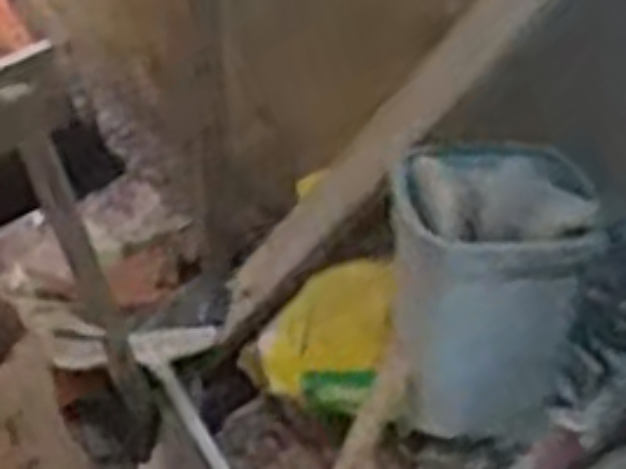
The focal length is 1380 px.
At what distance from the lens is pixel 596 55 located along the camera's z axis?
1.30m

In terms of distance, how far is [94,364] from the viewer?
1.78m

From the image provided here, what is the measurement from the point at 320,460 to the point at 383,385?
0.27 metres

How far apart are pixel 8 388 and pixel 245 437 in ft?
1.73

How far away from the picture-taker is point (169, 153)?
223.6cm

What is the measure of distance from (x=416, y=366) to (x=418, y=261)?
13.2 centimetres

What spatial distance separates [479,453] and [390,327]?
0.528 feet

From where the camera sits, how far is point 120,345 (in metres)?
1.77

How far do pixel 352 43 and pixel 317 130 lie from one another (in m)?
0.15

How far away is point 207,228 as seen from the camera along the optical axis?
207.5 centimetres

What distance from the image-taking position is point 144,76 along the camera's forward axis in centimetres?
216.4

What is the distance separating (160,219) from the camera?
223.8 cm

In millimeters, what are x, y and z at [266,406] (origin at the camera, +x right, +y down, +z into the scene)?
(-58, 214, 1708)

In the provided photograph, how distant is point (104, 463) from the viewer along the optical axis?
179.5cm

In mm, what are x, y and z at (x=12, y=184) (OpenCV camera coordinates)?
(-451, -75, 2086)

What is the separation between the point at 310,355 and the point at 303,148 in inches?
16.28

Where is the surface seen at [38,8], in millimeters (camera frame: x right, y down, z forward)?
(-449, -369, 2285)

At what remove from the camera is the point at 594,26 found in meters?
1.29
